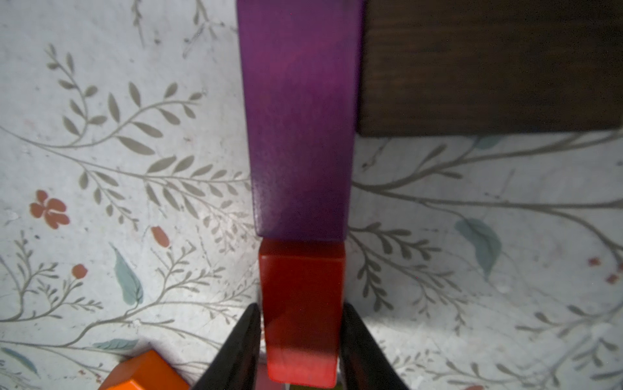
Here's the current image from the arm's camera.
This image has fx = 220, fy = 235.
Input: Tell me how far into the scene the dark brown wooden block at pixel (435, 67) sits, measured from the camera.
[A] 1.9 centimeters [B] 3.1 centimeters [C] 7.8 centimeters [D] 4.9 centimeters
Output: [D] 4.9 centimeters
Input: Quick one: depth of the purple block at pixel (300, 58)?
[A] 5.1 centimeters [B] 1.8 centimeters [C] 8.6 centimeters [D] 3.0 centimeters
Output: [A] 5.1 centimeters
